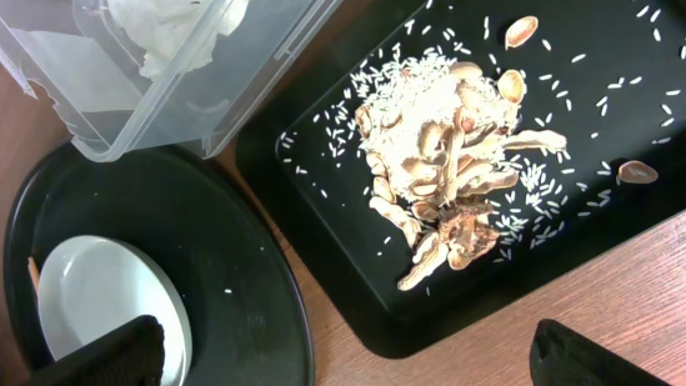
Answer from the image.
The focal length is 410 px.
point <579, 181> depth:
24.2 cm.
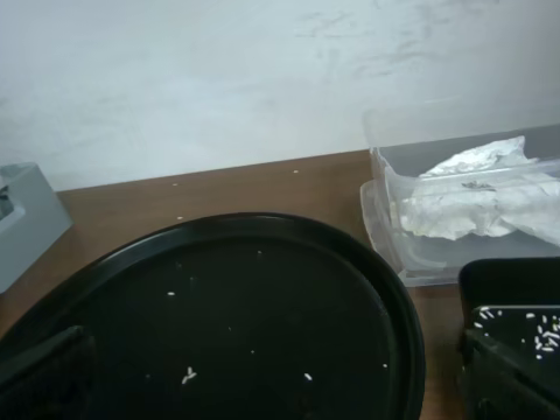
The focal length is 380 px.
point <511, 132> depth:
56.8 cm.
